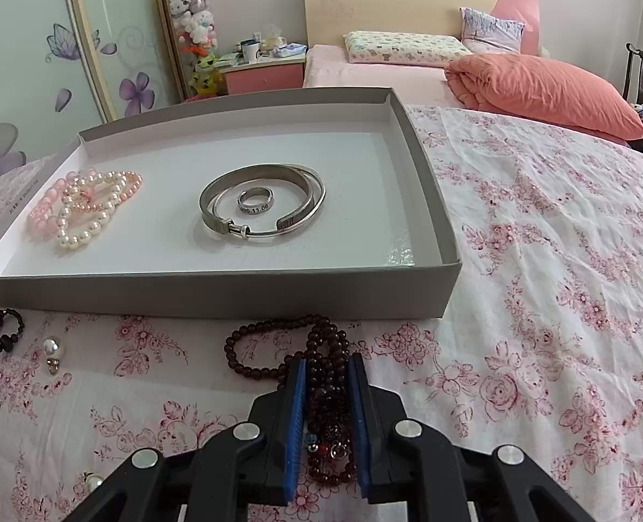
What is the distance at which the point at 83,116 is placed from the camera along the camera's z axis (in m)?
1.090

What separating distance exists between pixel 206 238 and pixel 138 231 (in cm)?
5.6

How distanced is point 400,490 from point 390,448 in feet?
0.039

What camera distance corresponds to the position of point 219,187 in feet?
0.672

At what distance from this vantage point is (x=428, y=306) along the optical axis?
5.21 inches

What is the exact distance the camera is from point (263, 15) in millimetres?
1651

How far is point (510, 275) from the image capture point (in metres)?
0.156

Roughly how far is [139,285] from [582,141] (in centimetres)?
43.6

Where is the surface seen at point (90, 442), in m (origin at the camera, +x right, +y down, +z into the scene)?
(-0.104, 0.078, 0.106)

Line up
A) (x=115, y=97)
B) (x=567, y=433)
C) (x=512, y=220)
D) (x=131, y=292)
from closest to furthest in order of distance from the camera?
1. (x=567, y=433)
2. (x=131, y=292)
3. (x=512, y=220)
4. (x=115, y=97)

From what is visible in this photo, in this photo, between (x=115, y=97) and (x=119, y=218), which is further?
(x=115, y=97)

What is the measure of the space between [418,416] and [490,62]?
1.189 meters

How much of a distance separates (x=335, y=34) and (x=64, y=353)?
2114mm

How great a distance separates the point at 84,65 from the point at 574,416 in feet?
5.780

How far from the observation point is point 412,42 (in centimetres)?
146.3

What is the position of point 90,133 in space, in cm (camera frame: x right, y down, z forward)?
(-25.2, -14.5, 28.3)

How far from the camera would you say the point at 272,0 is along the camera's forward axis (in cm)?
157.8

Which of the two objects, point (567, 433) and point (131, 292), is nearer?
point (567, 433)

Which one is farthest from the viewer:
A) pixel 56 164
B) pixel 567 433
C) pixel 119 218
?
pixel 56 164

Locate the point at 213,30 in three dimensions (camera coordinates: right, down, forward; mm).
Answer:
(-682, -1480, 1677)

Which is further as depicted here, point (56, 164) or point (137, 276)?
point (56, 164)

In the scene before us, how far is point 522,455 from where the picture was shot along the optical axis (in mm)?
61

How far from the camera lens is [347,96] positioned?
265 millimetres
